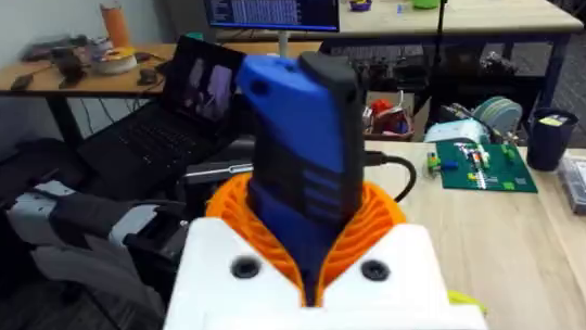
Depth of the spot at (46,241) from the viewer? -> 0.45 m
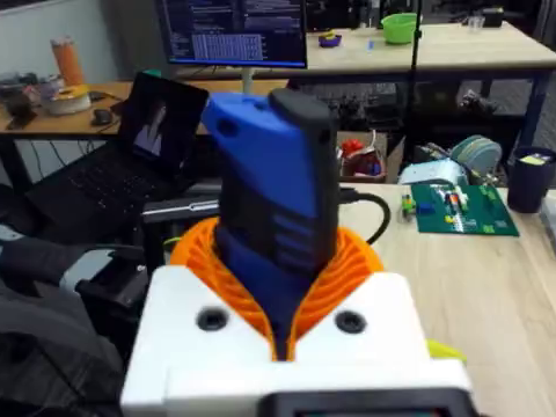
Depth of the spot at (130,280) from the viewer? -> 0.38 m
